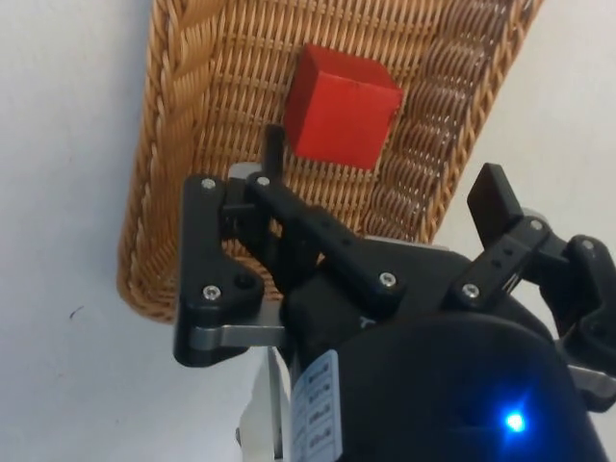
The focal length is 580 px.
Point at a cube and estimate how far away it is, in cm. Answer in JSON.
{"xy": [343, 105], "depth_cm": 31.9}
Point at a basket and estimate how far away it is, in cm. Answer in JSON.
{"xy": [159, 172], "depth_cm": 33.3}
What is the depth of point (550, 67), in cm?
39.1
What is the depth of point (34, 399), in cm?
49.1
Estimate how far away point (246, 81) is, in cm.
35.4
